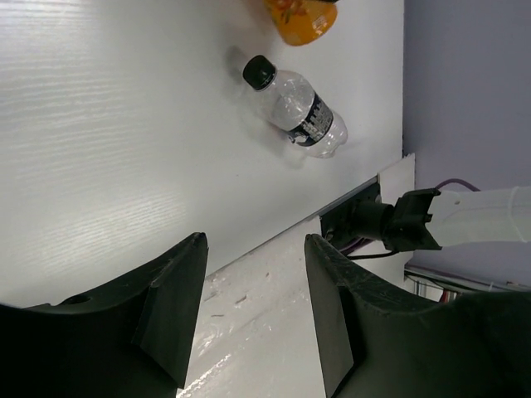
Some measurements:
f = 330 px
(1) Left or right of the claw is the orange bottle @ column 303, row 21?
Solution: Hmm, right.
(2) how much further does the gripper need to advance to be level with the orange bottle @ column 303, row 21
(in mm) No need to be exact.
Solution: Estimated 250 millimeters.
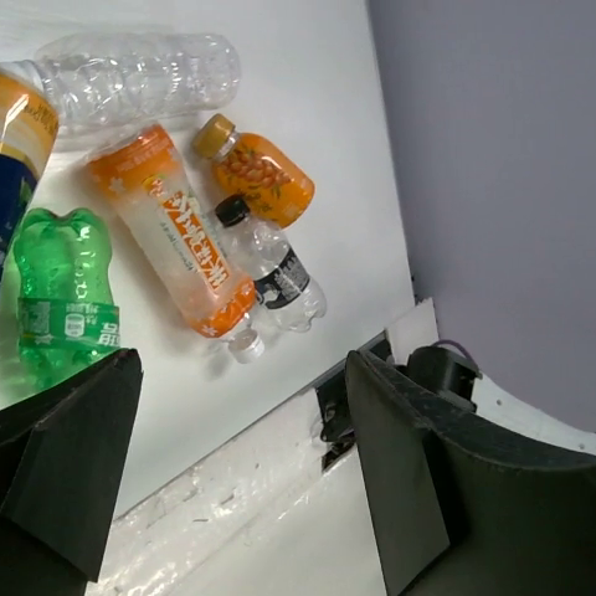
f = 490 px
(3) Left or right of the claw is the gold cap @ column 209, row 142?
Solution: Hmm, left.
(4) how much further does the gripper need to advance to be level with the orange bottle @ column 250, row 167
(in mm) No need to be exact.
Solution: Estimated 296 millimeters.
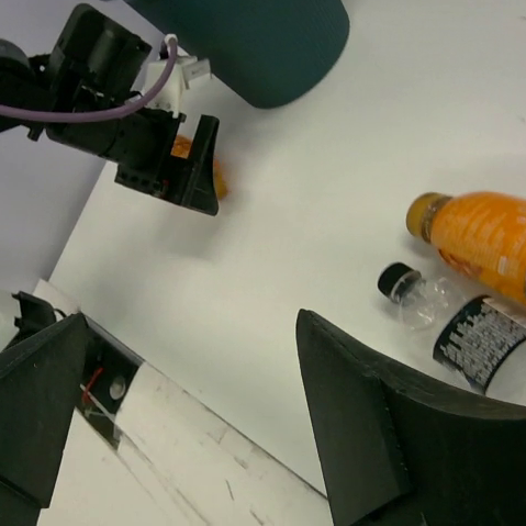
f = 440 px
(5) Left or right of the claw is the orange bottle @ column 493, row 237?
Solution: Hmm, right.
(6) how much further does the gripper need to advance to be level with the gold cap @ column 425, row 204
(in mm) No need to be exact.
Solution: Estimated 172 millimeters.
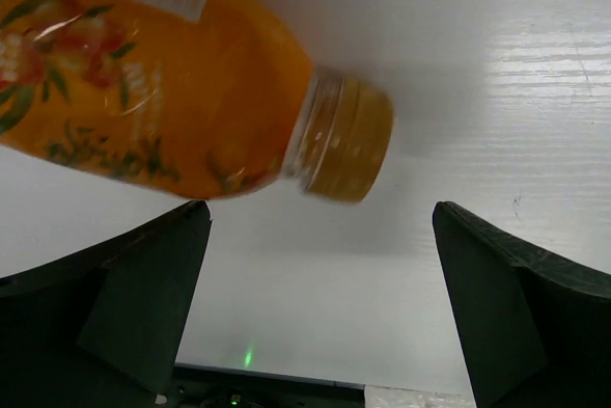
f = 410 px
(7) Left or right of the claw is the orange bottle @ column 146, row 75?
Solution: Hmm, left.
